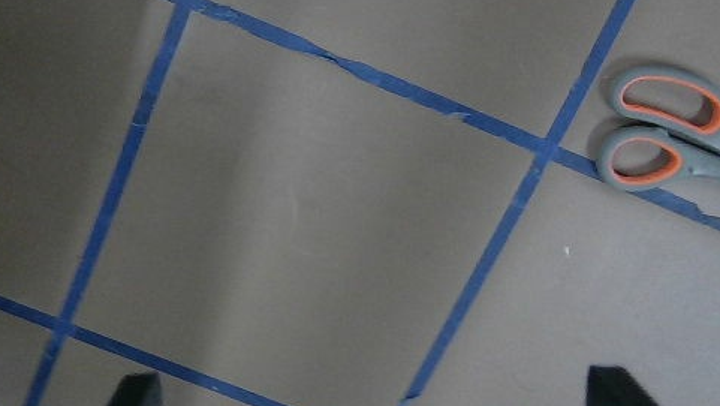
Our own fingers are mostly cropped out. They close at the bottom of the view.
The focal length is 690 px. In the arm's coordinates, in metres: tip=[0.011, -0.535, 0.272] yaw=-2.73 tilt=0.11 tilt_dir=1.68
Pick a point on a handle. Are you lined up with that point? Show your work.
Handle: at (689, 161)
Going straight down, the gripper lands at: (353, 139)
Offset right in the image ~ 0.204 m
Offset up in the image ~ -0.015 m
Image right, in the arm's axes = (cos(yaw), sin(yaw)) = (cos(-2.73), sin(-2.73)) = (-0.916, -0.400)
Image up, in the arm's axes = (-sin(yaw), cos(yaw)) = (0.400, -0.916)
Move = offset right * image right + offset up * image up = 0.204 * (-0.916, -0.400) + (-0.015) * (0.400, -0.916) = (-0.193, -0.068) m
Goal = tip + move = (0.011, -0.535) + (-0.193, -0.068) = (-0.182, -0.603) m
Distance to move = sqrt((-0.193)**2 + (-0.068)**2) = 0.205 m
Lined up (within 0.02 m)? 0.205 >= 0.02, so no
